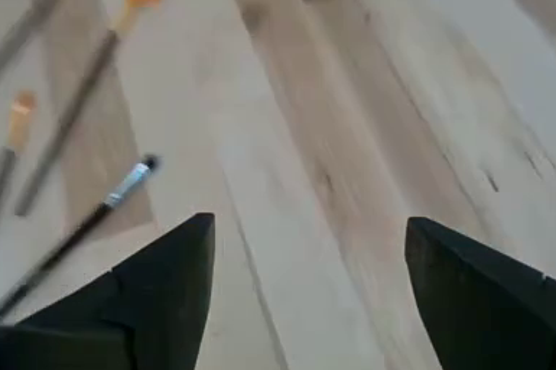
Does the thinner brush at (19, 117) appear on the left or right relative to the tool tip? left
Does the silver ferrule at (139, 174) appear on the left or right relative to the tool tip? left
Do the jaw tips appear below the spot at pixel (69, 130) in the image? yes
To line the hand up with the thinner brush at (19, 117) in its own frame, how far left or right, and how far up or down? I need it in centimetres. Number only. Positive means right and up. [-16.6, -2.5]
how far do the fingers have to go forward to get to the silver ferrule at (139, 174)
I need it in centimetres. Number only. 15.1
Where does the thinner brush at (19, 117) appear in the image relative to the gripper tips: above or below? above
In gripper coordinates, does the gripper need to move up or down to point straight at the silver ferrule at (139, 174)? down
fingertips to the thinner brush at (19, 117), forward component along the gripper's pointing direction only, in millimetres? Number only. 182
